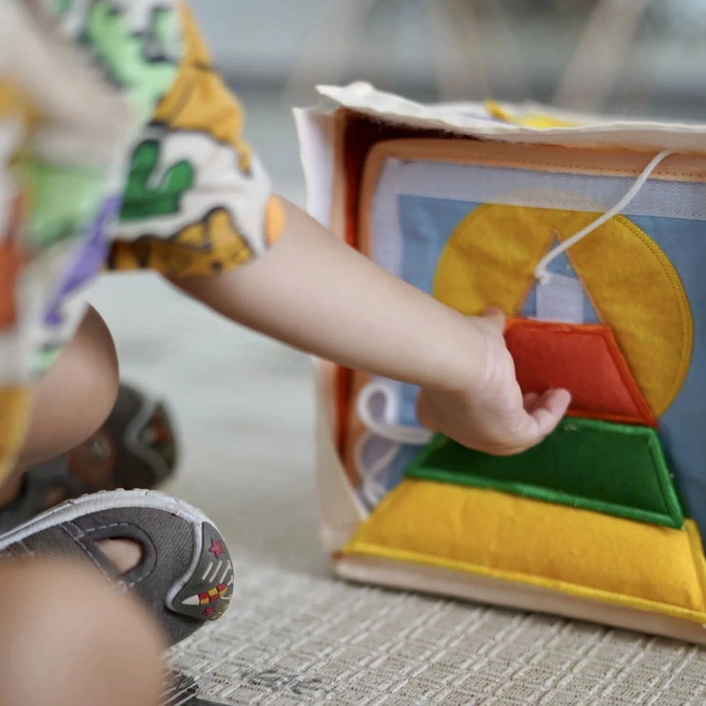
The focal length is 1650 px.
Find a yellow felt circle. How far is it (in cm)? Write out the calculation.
Pixel: (600, 269)
Endpoints: (456, 229), (692, 334)
Size in the image = √((692 − 456)² + (334 − 229)²) = 258 px
Physical size ≈ 12.5 cm
Distance from the camera = focal length × physical size ÷ size in the image = 1650 × 12.5 ÷ 258 = 79.9 cm
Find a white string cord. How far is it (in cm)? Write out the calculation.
Pixel: (598, 221)
Endpoints: (535, 276), (671, 152)
Size in the image = √((671 − 535)² + (276 − 152)²) = 184 px
Physical size ≈ 8.9 cm
Distance from the camera = focal length × physical size ÷ size in the image = 1650 × 8.9 ÷ 184 = 79.8 cm
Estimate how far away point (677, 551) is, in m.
0.788
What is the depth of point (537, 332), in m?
0.813
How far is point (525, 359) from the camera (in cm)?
81.7
